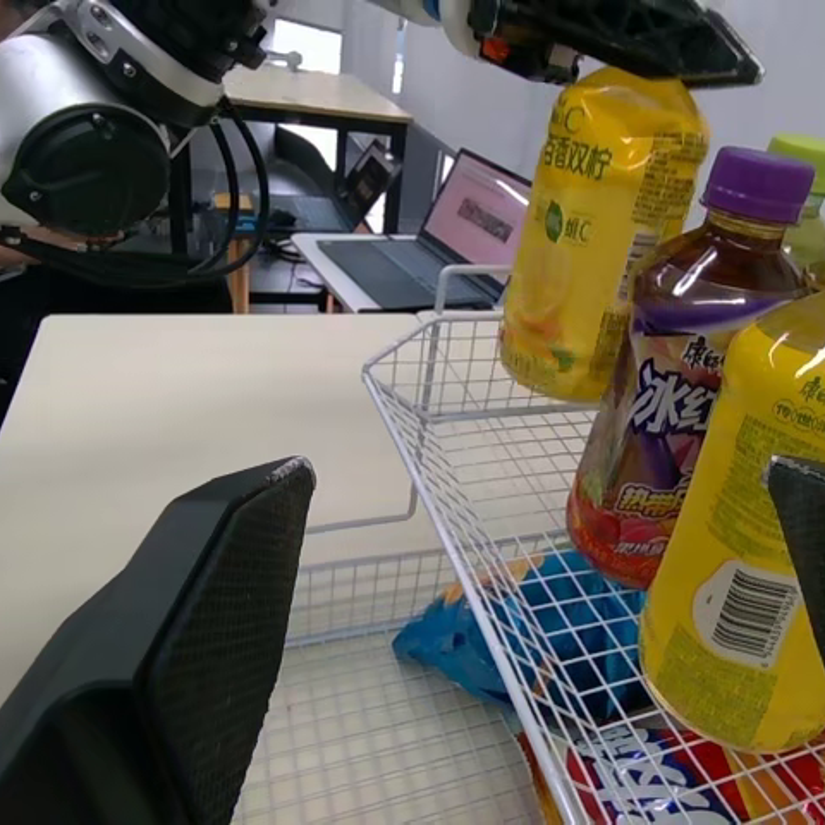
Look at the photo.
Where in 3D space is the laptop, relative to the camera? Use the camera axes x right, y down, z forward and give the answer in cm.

(-3.9, -36.2, 127.2)

